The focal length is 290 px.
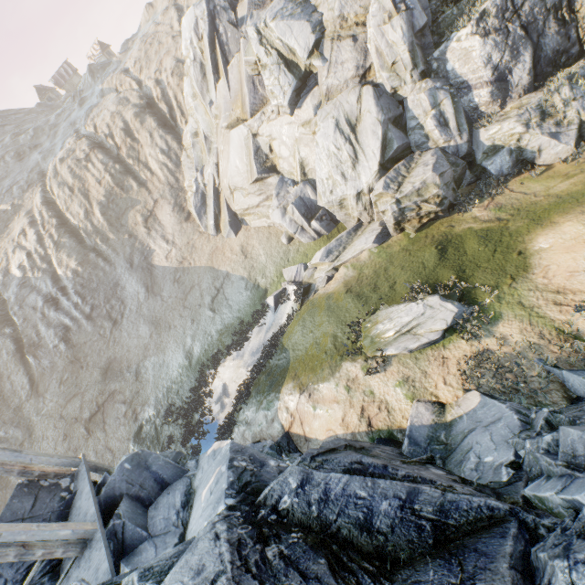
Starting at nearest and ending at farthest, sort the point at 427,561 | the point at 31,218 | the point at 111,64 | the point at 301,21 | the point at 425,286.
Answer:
the point at 427,561, the point at 425,286, the point at 301,21, the point at 31,218, the point at 111,64

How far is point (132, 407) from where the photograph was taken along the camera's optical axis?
70.0 ft

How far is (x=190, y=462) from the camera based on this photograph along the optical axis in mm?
12039

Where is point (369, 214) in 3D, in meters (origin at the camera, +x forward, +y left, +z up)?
(16.12, -4.26, 4.31)

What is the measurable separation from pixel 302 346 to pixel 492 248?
30.0 ft

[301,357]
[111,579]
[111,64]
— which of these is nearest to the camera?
[111,579]

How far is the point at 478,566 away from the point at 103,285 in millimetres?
32549

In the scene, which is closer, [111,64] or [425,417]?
[425,417]

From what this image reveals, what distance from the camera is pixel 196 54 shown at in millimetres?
22609

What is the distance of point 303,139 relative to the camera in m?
18.5

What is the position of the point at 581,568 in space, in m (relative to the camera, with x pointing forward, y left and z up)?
(2.70, -2.67, -2.55)

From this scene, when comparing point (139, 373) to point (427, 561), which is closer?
point (427, 561)

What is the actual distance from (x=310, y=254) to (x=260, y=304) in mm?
4622

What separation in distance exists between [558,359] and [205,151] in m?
27.7

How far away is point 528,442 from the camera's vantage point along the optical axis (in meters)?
5.09

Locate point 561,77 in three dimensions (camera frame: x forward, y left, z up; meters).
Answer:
(10.86, -9.99, 7.99)

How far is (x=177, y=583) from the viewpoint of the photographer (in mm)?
4137

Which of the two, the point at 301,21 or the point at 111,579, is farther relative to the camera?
the point at 301,21

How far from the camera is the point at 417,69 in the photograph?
43.4 ft

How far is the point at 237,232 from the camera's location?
24.0 metres

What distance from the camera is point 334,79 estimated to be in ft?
52.2

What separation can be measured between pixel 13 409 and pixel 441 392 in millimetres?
33620

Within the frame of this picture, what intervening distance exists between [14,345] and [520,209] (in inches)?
1576
